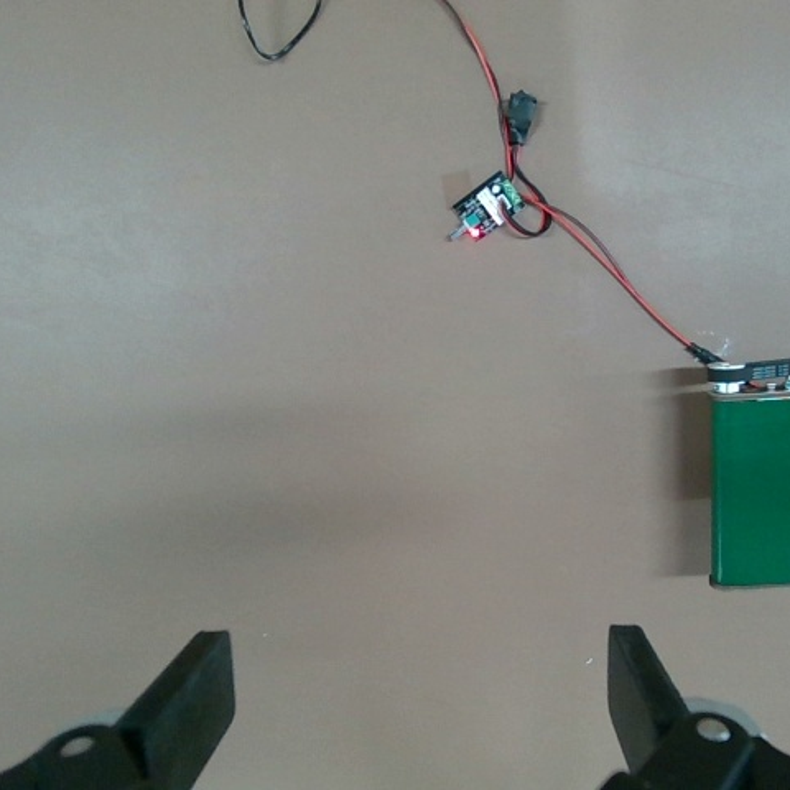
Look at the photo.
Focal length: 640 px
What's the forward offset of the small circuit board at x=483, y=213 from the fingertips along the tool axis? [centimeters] It's 36.9 centimeters.
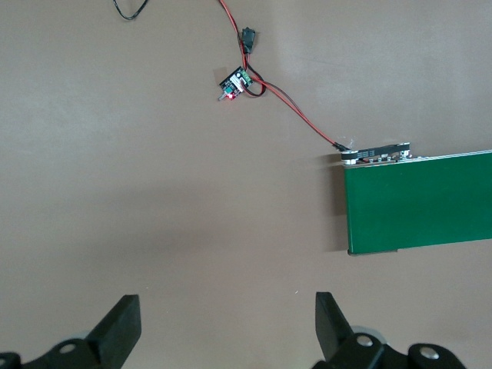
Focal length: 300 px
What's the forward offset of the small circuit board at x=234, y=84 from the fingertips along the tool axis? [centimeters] It's 36.5 centimeters.
